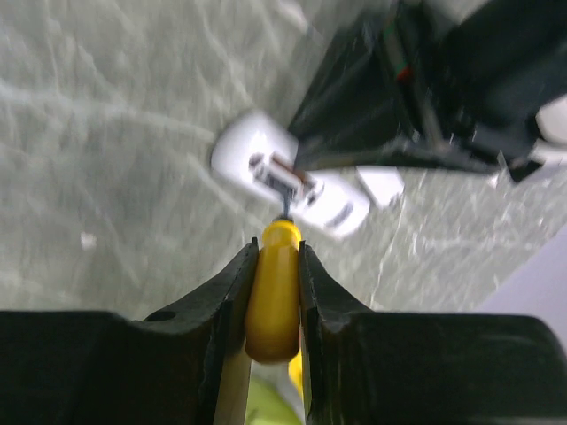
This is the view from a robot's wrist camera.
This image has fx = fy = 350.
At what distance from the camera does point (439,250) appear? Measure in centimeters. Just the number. 42.1
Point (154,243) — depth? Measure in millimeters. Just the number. 236
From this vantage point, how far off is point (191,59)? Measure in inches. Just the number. 7.0
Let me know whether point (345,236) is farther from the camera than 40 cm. No.
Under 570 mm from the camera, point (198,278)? Yes.
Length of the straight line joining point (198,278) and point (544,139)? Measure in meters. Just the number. 0.250
